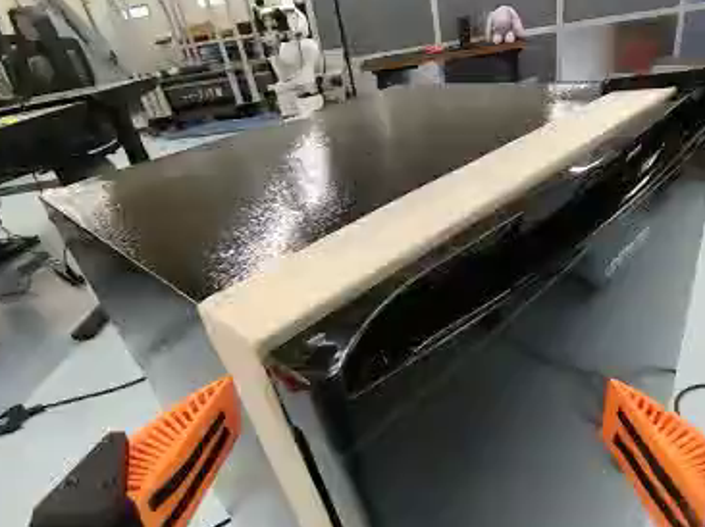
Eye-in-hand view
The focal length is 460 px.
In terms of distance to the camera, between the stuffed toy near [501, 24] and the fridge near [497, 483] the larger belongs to the stuffed toy.
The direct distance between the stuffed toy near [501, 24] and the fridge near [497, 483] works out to 3.13 m.
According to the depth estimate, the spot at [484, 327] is 0.20 m from the camera.
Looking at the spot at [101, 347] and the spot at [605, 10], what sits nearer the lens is the spot at [101, 347].
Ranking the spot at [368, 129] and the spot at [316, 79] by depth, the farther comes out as the spot at [316, 79].
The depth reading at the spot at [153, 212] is 0.33 m.
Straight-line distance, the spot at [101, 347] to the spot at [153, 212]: 1.75 m.
